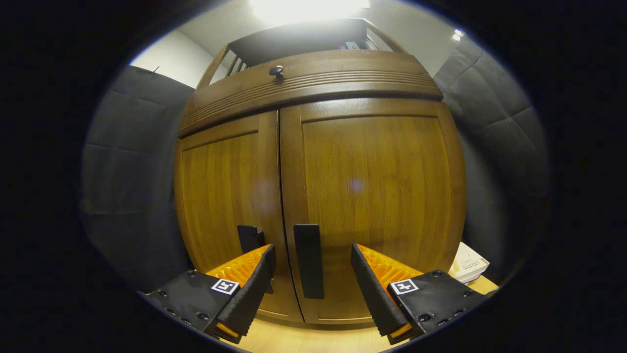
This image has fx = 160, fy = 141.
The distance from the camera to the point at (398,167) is one hundred eighty-one millimetres.
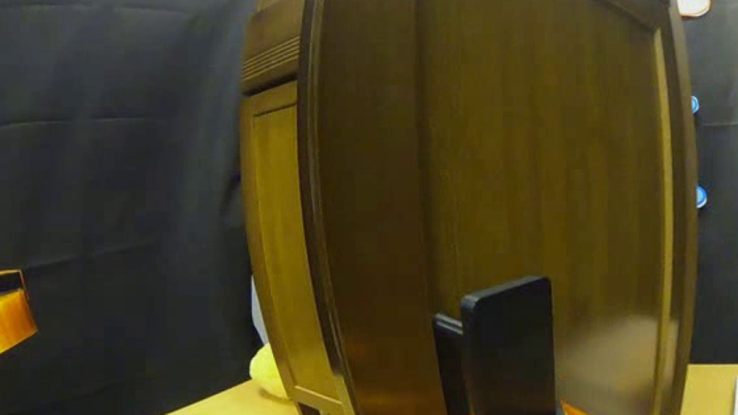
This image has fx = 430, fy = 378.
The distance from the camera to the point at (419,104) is one hundred forty-three millimetres.
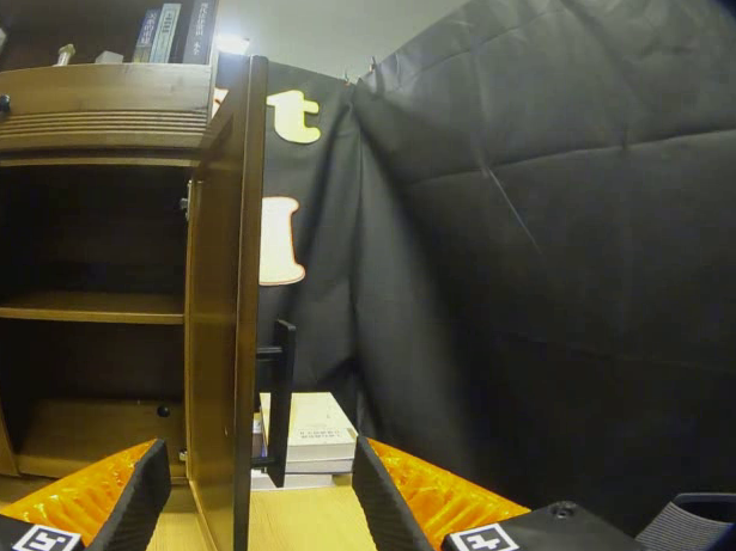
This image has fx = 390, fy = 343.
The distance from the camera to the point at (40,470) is three hundred thirty-six millimetres.
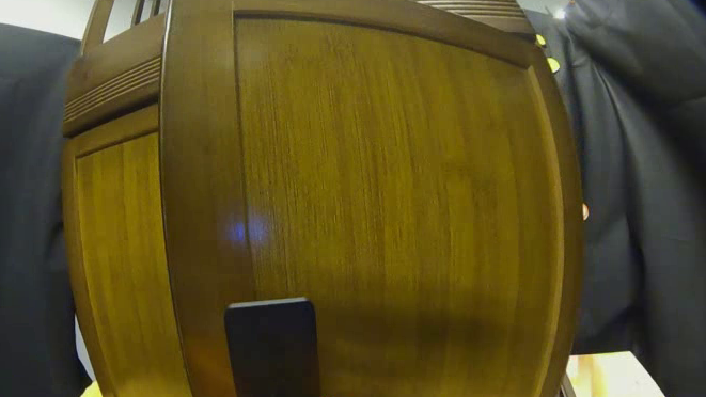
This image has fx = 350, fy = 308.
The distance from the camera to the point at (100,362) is three hundred ten millimetres.
